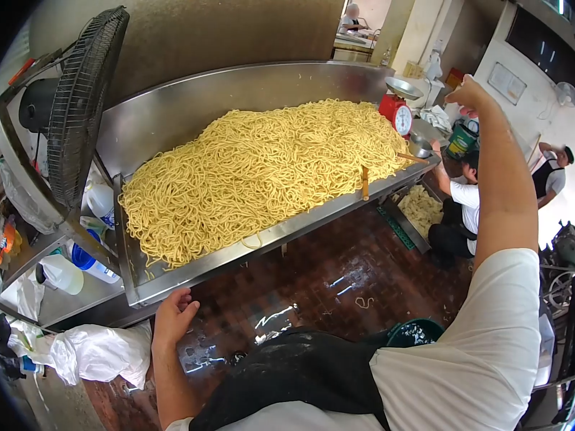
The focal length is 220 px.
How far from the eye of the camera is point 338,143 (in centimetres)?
92.8

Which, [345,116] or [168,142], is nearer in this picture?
[168,142]

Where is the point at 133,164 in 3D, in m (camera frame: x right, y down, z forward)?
(-0.712, -0.233, 0.819)

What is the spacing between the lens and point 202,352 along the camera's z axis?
1106 millimetres

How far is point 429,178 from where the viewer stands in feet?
7.093

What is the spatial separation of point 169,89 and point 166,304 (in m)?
0.873

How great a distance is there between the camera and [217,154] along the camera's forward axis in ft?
2.449

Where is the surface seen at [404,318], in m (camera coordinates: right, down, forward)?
(0.837, 0.754, 1.318)

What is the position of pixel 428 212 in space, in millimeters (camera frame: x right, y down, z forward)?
(1274, -30, 1725)

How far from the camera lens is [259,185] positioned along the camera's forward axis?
0.742 meters

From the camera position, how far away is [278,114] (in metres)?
0.951

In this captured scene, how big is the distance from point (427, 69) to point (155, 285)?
2287 mm

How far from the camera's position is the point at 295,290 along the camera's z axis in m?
1.416

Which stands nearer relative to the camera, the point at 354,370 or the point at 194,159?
the point at 354,370

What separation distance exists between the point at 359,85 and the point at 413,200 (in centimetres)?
116.2

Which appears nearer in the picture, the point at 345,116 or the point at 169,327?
the point at 169,327

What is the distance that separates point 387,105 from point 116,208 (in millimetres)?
1506

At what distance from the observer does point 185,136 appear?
0.883 meters

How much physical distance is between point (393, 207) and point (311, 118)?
4.114ft

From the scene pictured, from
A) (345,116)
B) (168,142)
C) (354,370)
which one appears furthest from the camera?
(345,116)

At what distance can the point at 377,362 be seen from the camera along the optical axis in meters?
0.215

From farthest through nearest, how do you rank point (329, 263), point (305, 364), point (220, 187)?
point (329, 263) → point (220, 187) → point (305, 364)

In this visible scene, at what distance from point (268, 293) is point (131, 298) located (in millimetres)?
954
